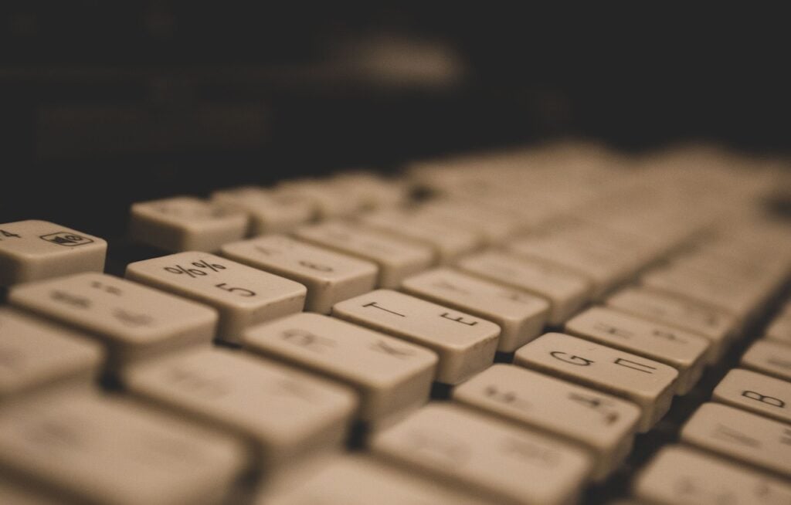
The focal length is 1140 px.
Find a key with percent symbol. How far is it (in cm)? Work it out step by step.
Location: (222, 288)
Edge pixels: (130, 264), (301, 310)
Size in the image = sqrt((301 - 130)^2 + (310 - 264)^2) = 177 px
Actual size: about 1.6 cm
Distance = focal length * actual size / size in the image = 1140 * 1.6 / 177 = 10.3 cm
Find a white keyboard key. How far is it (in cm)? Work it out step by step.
Location: (247, 399)
Edge pixels: (130, 367), (347, 425)
Size in the image = sqrt((347 - 130)^2 + (425 - 367)^2) = 225 px
Actual size: about 1.6 cm
Distance = focal length * actual size / size in the image = 1140 * 1.6 / 225 = 8.1 cm
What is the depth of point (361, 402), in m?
0.089
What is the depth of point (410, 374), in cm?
9.2
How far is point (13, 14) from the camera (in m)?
0.138
